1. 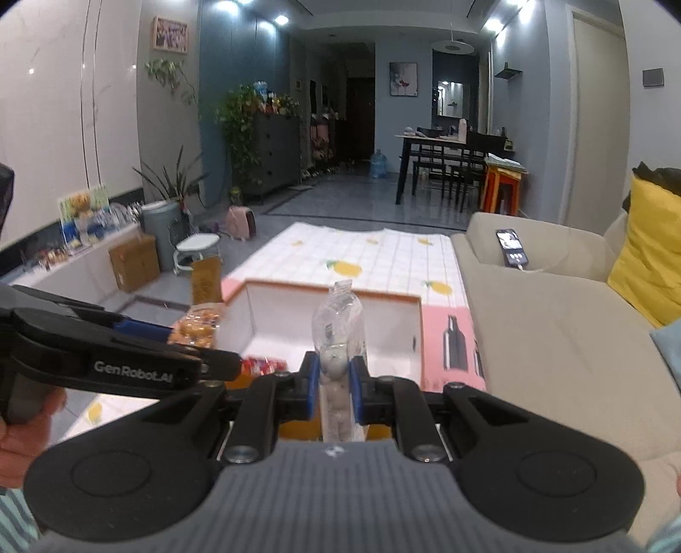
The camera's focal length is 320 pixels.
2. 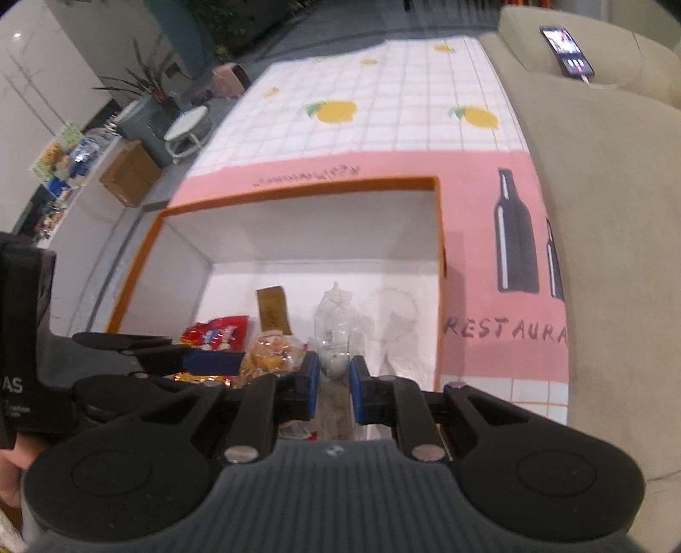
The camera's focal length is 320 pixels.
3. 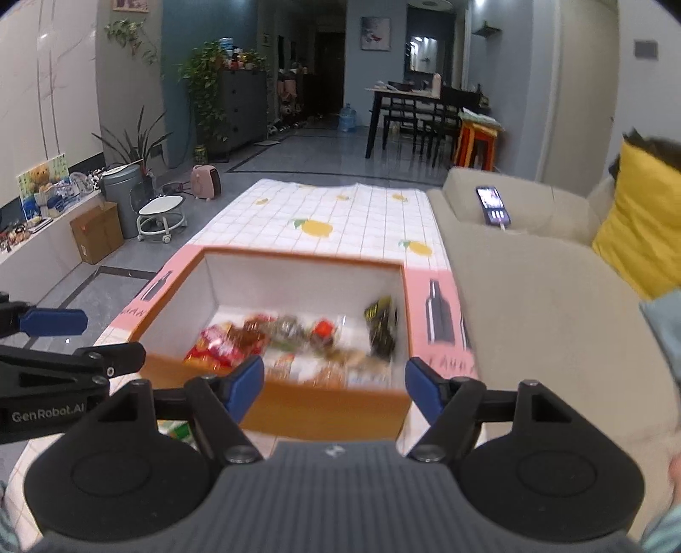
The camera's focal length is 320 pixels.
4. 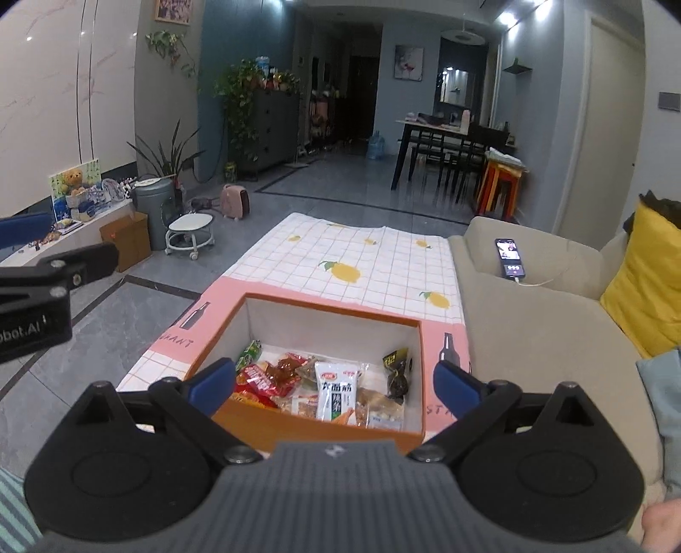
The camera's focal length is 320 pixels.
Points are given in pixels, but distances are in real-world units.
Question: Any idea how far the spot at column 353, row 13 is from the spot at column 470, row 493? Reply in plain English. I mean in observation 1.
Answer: About 4.97 meters, straight-line.

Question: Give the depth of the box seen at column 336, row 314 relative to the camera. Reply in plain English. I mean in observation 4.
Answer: Around 0.51 meters.

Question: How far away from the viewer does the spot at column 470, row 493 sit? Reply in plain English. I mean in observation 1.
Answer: About 0.04 meters from the camera.

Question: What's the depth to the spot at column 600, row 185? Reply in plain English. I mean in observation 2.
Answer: Close to 0.29 meters.

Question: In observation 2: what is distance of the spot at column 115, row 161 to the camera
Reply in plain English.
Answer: Estimated at 1.32 meters.

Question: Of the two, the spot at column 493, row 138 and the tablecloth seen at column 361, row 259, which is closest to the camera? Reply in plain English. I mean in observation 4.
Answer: the tablecloth seen at column 361, row 259

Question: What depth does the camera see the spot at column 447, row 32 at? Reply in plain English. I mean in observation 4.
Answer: I'd estimate 2.33 meters.

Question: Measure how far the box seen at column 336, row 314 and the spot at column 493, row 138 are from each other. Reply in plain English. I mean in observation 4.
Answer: Just about 3.01 meters.

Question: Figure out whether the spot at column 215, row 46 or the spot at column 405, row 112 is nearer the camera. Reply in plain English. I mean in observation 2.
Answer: The spot at column 405, row 112 is in front.

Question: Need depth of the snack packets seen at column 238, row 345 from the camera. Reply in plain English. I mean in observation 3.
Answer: The snack packets seen at column 238, row 345 sit about 0.40 meters away.

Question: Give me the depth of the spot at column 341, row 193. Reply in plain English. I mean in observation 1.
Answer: Roughly 3.74 meters.

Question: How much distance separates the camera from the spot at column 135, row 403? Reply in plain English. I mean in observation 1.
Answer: It's about 0.41 meters away.

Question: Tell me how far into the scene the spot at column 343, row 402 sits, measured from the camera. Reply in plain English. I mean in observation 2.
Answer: The spot at column 343, row 402 sits about 0.13 meters away.

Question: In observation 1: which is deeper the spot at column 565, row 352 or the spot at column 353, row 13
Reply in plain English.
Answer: Farther: the spot at column 353, row 13

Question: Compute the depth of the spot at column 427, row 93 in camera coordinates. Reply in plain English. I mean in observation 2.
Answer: It's 0.47 meters away.

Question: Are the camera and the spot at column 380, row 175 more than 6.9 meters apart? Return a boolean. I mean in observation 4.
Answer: False

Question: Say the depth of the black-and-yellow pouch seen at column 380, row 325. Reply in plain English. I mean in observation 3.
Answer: It's 0.42 meters away.

